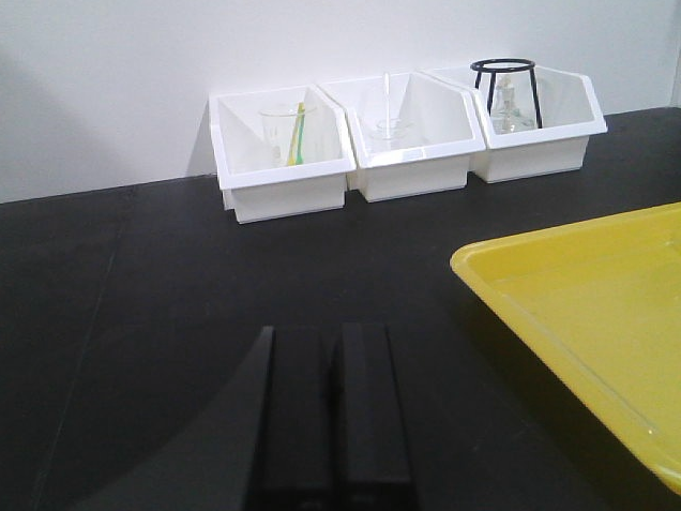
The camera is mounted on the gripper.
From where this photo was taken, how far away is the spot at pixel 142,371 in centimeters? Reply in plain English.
I'd estimate 40.4 cm.

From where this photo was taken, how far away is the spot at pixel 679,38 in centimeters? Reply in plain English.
I'd estimate 89.4 cm.

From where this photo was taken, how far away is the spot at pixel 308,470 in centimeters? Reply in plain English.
I'd estimate 7.8 cm.

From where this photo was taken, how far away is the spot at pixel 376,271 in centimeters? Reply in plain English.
I'd estimate 51.0 cm.

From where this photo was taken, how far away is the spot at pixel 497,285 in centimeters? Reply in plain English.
I'd estimate 46.4 cm.

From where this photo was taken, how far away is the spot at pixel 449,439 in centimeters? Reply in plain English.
I'd estimate 8.4 cm.

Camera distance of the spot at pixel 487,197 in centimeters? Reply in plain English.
Its depth is about 64.7 cm.

